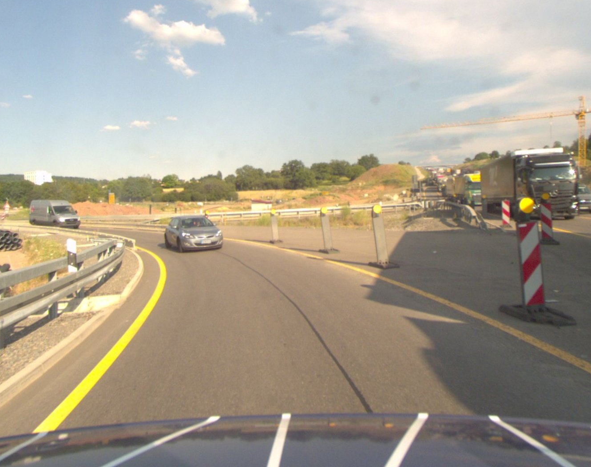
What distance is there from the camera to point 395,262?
11428mm

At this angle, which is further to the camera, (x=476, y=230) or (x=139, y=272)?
(x=476, y=230)

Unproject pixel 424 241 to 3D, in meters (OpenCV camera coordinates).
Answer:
(4.89, 0.30, 15.64)

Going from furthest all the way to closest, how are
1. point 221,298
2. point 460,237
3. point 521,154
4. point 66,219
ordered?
point 66,219, point 521,154, point 460,237, point 221,298

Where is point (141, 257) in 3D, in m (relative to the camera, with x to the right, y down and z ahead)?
(-6.26, 0.96, 16.26)

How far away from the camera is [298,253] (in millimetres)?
14699

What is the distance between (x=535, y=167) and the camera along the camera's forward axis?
72.2 ft

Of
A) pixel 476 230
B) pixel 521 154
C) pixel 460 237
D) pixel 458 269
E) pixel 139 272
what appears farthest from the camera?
pixel 521 154

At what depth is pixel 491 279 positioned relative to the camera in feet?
27.9

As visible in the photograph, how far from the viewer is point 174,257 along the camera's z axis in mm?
15724

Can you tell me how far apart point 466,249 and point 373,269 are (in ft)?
14.5

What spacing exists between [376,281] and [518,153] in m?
20.3

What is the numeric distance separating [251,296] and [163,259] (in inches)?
333

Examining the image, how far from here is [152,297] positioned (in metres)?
8.36

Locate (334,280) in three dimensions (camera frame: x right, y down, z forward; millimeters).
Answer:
(859, 1044, 9248)

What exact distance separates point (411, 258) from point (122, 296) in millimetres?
7731

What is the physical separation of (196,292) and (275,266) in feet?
11.1

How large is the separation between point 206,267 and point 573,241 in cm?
1193

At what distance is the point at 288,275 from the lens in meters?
10.3

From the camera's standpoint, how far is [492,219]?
1077 inches

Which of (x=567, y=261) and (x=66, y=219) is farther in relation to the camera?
(x=66, y=219)

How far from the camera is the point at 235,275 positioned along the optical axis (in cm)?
1054

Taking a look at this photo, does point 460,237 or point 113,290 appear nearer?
point 113,290
